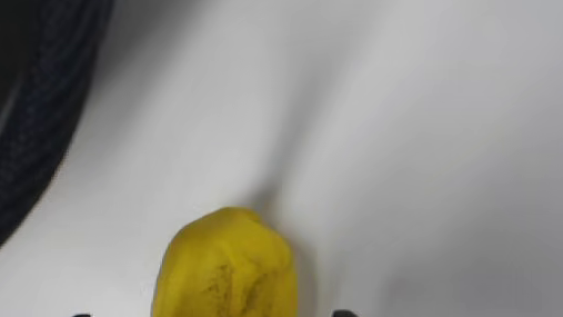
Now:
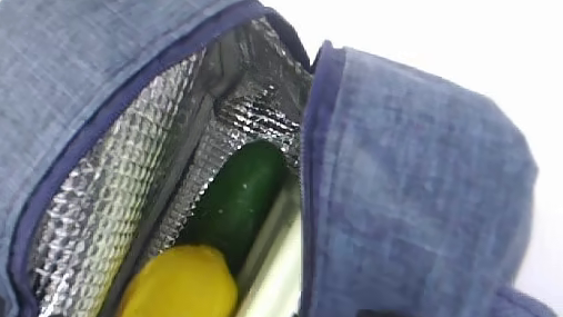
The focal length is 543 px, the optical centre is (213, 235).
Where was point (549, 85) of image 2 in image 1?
out of view
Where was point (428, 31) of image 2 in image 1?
out of view
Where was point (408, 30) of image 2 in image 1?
out of view
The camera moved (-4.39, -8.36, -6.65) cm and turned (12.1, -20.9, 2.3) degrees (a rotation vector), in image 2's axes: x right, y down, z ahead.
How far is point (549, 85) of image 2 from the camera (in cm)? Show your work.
Match in image 1: out of view, so can't triangulate
Estimated depth ≈ 26.7 cm
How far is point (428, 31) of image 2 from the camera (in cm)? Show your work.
Match in image 1: out of view, so can't triangulate
Estimated depth ≈ 30.4 cm
